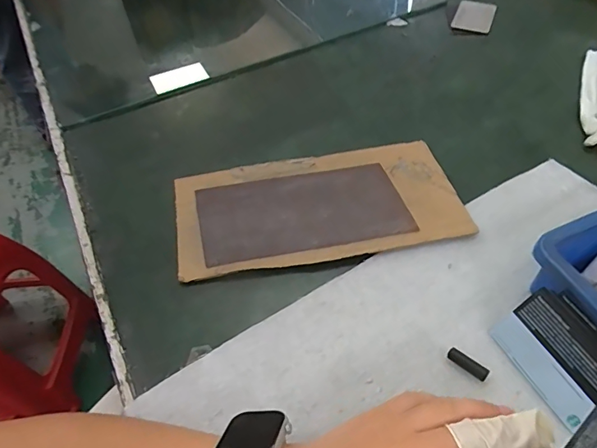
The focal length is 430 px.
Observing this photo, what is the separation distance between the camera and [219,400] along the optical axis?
1.034ft

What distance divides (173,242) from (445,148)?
0.314 meters

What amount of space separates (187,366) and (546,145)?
0.443m

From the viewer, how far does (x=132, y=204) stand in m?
0.436

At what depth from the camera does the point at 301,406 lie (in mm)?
311

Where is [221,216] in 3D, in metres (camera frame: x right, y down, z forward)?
(-0.075, -0.007, 0.417)

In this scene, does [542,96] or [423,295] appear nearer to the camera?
[423,295]

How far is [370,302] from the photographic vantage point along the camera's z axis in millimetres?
367

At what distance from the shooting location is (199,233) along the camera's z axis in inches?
15.96

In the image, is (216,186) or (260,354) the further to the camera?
(216,186)

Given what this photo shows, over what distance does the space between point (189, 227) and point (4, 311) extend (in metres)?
1.032

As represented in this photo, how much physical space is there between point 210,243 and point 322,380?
15.9cm

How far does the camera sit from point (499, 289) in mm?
364

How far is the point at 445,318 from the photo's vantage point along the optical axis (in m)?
0.354

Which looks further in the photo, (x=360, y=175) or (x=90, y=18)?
(x=90, y=18)

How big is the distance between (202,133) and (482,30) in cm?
44.8

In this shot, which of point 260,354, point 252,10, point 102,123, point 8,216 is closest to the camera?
point 260,354

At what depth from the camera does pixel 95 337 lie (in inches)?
44.32

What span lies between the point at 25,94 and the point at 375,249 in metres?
1.255

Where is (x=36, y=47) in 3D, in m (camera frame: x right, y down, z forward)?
(-0.370, -0.249, 0.603)

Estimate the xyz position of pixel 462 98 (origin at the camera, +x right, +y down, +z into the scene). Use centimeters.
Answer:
(20.7, -15.8, 53.8)

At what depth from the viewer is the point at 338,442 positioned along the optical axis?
24.3cm

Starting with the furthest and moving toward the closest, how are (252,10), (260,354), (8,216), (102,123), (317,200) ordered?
(8,216)
(252,10)
(102,123)
(317,200)
(260,354)
